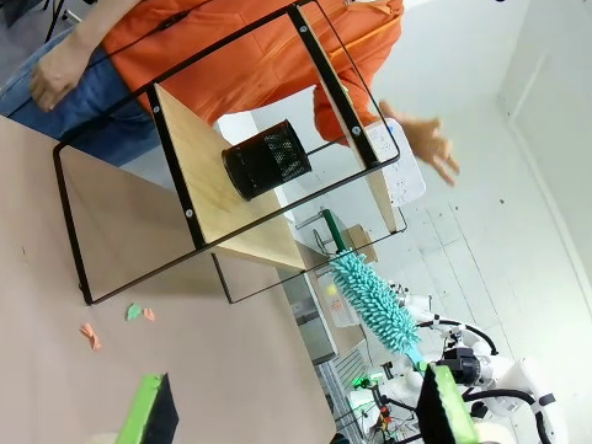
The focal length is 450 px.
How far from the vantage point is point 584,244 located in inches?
122.25

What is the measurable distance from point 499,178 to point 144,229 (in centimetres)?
371.2

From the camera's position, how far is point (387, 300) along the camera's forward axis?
3.288ft

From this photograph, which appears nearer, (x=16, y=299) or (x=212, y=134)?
(x=16, y=299)

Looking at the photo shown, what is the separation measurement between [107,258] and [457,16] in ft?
8.134

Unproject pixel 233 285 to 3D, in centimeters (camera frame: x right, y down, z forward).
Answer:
(-12.4, 12.6, 87.1)

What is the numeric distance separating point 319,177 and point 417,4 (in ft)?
5.314

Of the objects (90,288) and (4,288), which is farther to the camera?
(90,288)

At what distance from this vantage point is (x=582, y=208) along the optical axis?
2.908 metres

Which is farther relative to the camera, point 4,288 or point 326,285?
point 326,285

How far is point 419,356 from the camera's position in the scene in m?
0.975

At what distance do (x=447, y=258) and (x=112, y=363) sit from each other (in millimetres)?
3638

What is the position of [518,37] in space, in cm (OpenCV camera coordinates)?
(156.3, -131.9, 268.9)

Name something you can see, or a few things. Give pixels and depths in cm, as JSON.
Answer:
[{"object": "shelf", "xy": [209, 190], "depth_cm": 49.3}]

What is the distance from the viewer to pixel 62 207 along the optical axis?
0.474 m

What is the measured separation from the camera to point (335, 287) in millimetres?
2341

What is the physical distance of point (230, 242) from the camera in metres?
0.476

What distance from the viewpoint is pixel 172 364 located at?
0.548 metres
